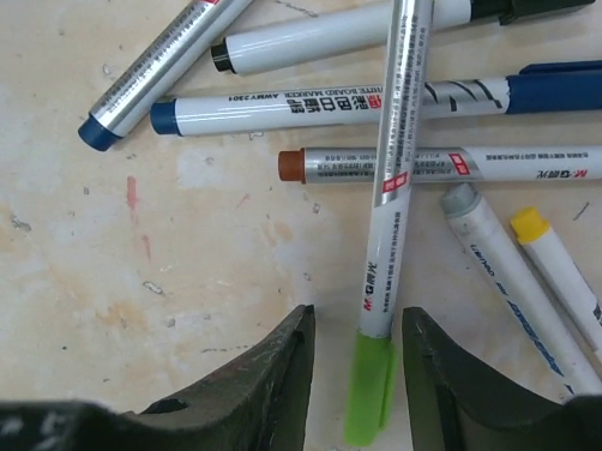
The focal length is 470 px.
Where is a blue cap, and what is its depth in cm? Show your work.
Location: (583, 85)
Edge pixels: (577, 63), (579, 110)
Size in the image = √((579 - 577)² + (110 - 63)²) = 47 px
True size ≈ 1.4 cm
Depth = focal length × true size / size in the image = 470 × 1.4 / 47 = 14.0 cm
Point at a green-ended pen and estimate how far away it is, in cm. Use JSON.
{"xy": [375, 361], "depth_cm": 14.4}
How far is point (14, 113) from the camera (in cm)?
13.4
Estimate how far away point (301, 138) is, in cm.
14.0
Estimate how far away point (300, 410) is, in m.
0.115
